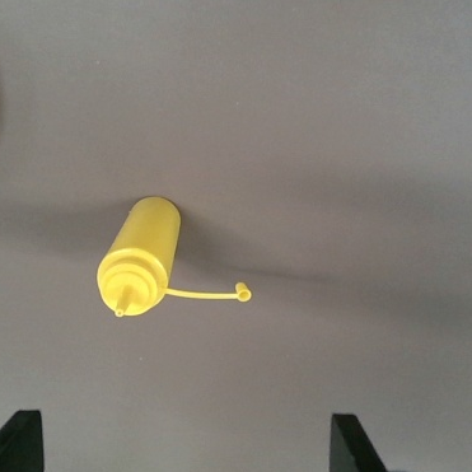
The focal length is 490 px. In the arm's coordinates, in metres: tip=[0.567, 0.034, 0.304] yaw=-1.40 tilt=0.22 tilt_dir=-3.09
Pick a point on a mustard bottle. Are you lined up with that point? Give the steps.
Mustard bottle: at (140, 256)
Spot straight below the gripper: (216, 199)
Gap right in the picture ≈ -0.047 m
Gap up in the picture ≈ -0.004 m
Picture right, in the arm's axes = (cos(yaw), sin(yaw)) = (cos(-1.40), sin(-1.40)) = (0.170, -0.985)
Picture up, in the arm's axes = (-sin(yaw), cos(yaw)) = (0.985, 0.170)
Move = gap right · picture right + gap up · picture up = -0.047 · (0.170, -0.985) + (-0.004) · (0.985, 0.170) = (-0.012, 0.046) m
Goal = tip + move = (0.567, 0.034) + (-0.012, 0.046) = (0.555, 0.080) m
Distance to move = √((-0.012)² + 0.046²) = 0.048 m
Lined up (within 0.02 m)? 0.048 ≥ 0.02, so no
